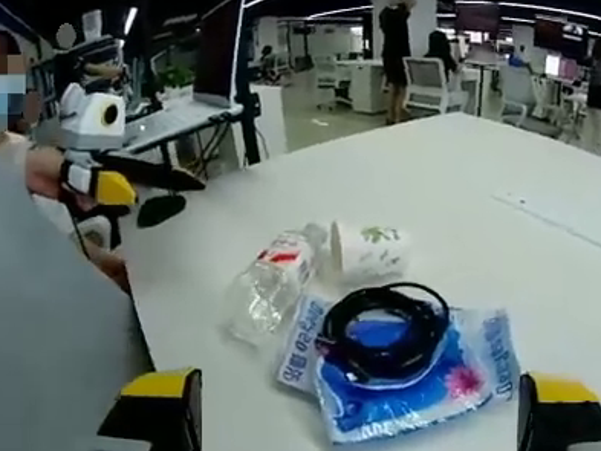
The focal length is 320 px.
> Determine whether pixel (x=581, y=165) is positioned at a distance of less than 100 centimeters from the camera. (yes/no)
yes
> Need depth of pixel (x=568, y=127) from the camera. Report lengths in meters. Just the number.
2.227
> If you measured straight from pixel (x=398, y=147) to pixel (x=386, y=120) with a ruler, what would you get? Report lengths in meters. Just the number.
3.233
